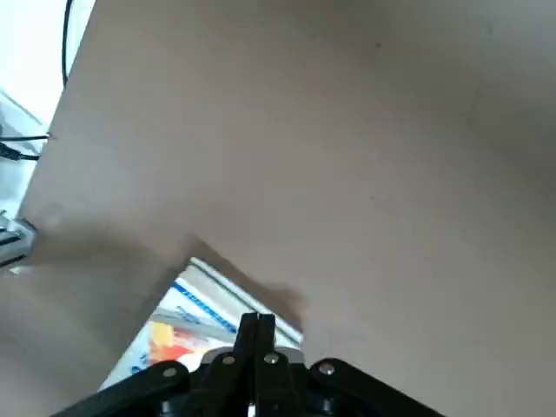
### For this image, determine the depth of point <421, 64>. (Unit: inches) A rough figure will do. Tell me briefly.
Point <421, 64> has a depth from the camera of 13in.

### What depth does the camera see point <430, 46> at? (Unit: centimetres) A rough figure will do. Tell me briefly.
From the lens, point <430, 46> is about 32cm away.

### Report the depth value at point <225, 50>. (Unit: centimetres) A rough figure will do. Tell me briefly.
Point <225, 50> lies at roughly 36cm from the camera.

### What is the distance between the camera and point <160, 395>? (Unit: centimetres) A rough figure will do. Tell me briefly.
The distance between the lens and point <160, 395> is 10cm.

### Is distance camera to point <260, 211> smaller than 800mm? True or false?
true

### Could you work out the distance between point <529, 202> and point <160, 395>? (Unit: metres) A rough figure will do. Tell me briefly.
Point <529, 202> and point <160, 395> are 0.38m apart.

